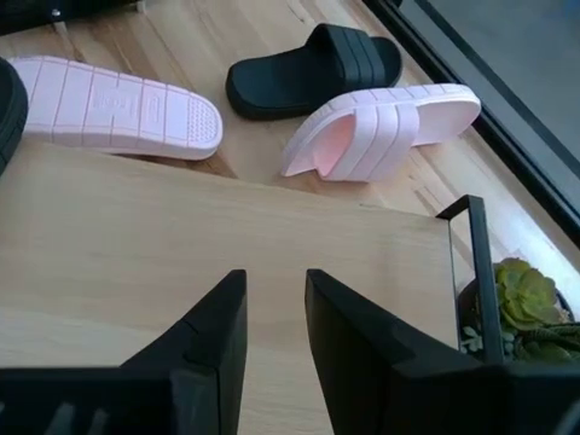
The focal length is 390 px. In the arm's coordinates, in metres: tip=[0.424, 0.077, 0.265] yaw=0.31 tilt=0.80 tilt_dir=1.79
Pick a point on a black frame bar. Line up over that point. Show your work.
Black frame bar: pixel (469, 203)
Where the gripper would land: (242, 343)
Offset right in the image ≈ 0.141 m
Offset up in the image ≈ 0.082 m
Image right, in the arm's axes = (cos(yaw), sin(yaw)) = (cos(0.31), sin(0.31)) = (0.952, 0.305)
Image up, in the arm's axes = (-sin(yaw), cos(yaw)) = (-0.305, 0.952)
Move = offset right * image right + offset up * image up = 0.141 * (0.952, 0.305) + 0.082 * (-0.305, 0.952) = (0.109, 0.121) m
Goal = tip + move = (0.424, 0.077) + (0.109, 0.121) = (0.533, 0.198) m
Length of the move = sqrt(0.109^2 + 0.121^2) = 0.163 m
Lined up already (within 0.02 m)? 0.163 >= 0.02, so no
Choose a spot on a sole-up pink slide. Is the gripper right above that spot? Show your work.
Sole-up pink slide: pixel (353, 139)
Where the gripper would land: (242, 343)
Offset right in the image ≈ 0.115 m
Offset up in the image ≈ 0.201 m
Image right, in the arm's axes = (cos(yaw), sin(yaw)) = (cos(0.31), sin(0.31)) = (0.952, 0.305)
Image up, in the arm's axes = (-sin(yaw), cos(yaw)) = (-0.305, 0.952)
Move = offset right * image right + offset up * image up = 0.115 * (0.952, 0.305) + 0.201 * (-0.305, 0.952) = (0.048, 0.226) m
Goal = tip + move = (0.424, 0.077) + (0.048, 0.226) = (0.472, 0.303) m
Length of the move = sqrt(0.048^2 + 0.226^2) = 0.231 m
Lined up (within 0.02 m)? 0.231 >= 0.02, so no
